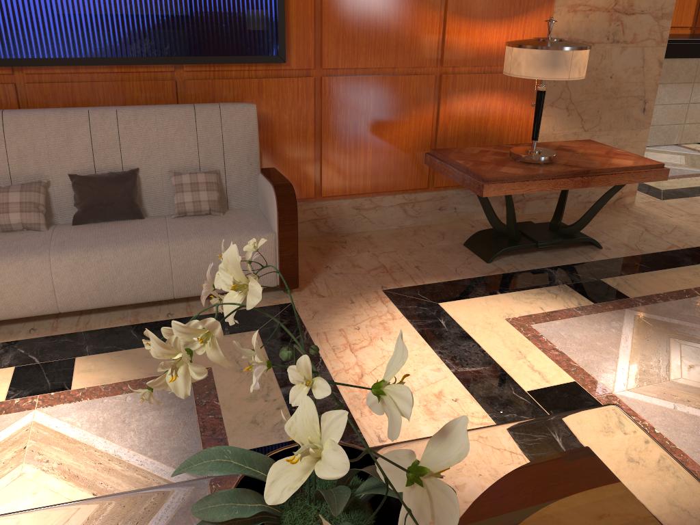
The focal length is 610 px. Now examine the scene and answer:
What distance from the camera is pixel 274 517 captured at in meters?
1.04

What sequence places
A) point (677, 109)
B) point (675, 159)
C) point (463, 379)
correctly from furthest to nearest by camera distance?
point (677, 109) → point (675, 159) → point (463, 379)

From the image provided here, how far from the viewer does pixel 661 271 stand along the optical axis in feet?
11.9

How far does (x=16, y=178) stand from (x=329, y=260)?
5.66 feet

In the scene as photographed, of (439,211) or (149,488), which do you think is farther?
(439,211)

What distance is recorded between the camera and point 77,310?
2.91 meters

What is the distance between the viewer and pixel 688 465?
2.11 meters

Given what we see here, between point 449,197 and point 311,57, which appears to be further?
point 449,197

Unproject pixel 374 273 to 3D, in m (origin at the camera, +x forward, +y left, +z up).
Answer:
(3.52, -0.15, -0.20)

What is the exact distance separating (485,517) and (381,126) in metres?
2.91

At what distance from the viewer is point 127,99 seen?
332 cm

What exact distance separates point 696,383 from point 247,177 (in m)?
2.39

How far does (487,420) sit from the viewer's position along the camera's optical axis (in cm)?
231

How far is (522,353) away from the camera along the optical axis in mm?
2757

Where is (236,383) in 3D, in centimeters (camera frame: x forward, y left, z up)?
(250, 47, -60)

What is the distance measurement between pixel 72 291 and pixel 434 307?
177 cm

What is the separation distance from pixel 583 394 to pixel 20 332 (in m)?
2.53

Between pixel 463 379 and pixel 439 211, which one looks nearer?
pixel 463 379

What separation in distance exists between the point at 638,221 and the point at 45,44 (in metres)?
4.00

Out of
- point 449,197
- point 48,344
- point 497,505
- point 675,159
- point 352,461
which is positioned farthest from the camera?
point 675,159

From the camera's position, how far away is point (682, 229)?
431 centimetres

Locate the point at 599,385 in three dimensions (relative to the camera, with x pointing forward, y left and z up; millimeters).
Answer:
(2538, -1047, -616)

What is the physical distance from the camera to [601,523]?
125 cm
